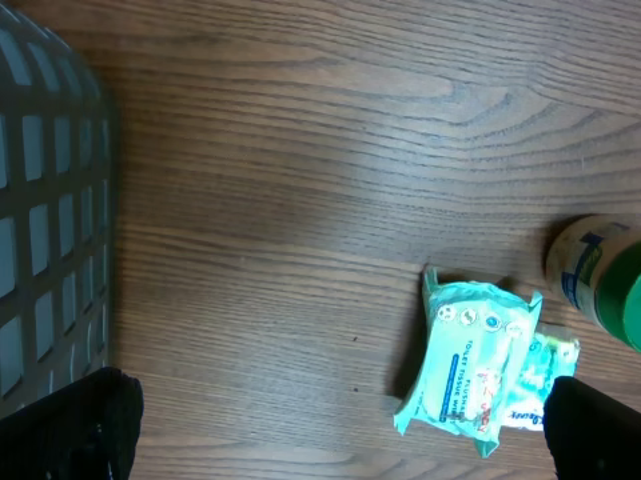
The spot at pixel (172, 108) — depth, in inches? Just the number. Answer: 10.7
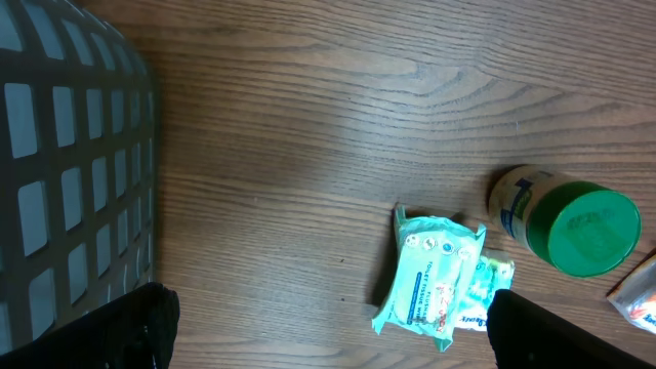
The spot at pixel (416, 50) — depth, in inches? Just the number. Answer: 10.6
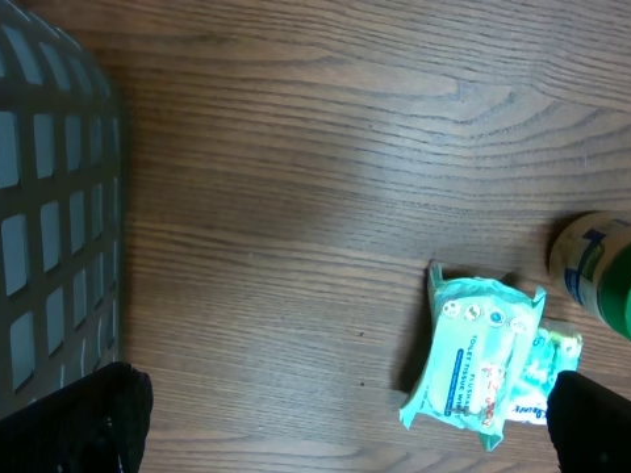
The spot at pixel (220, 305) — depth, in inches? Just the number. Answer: 12.2
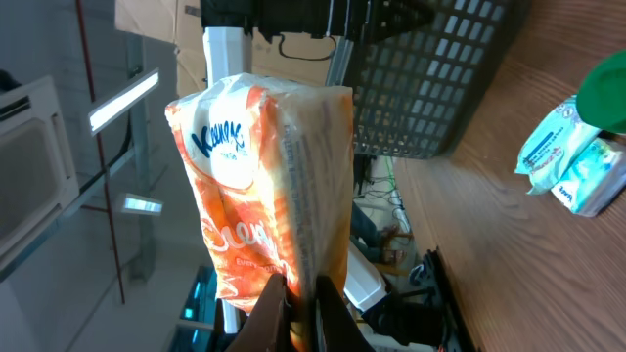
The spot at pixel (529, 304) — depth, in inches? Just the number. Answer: 15.4
